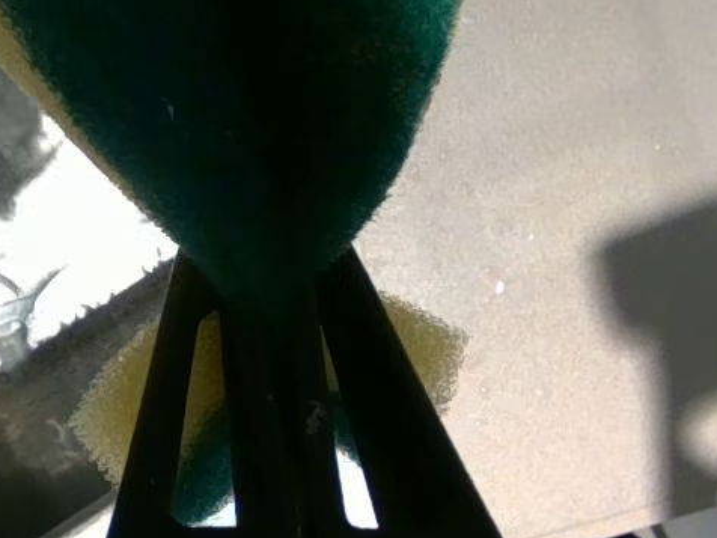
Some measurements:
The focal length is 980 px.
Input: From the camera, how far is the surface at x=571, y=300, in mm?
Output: 399 mm.
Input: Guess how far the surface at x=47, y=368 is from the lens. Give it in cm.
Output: 52 cm.
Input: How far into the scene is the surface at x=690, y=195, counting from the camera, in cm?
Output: 41 cm.
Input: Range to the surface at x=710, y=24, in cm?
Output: 40 cm.
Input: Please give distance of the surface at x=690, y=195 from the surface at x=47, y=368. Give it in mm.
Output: 332 mm.
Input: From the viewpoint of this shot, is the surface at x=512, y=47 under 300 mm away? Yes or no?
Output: No.
